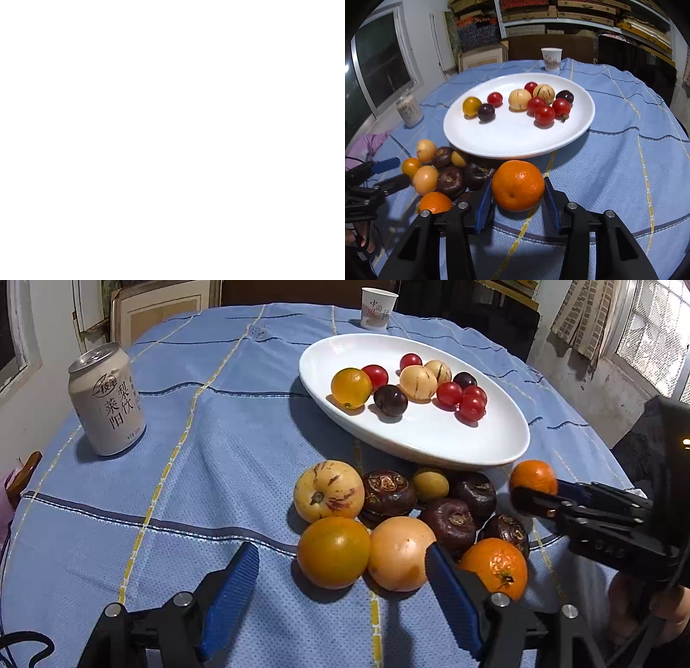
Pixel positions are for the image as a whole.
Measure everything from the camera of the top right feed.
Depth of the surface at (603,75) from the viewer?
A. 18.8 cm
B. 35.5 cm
B
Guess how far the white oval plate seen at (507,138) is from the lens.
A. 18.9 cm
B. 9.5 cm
A
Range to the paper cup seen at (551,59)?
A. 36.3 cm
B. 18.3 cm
A
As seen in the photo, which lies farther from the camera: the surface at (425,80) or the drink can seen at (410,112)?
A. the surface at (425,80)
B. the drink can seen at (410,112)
A
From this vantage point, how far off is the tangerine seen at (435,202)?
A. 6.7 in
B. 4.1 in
B
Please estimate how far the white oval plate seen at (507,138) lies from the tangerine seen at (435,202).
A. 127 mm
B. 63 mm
A
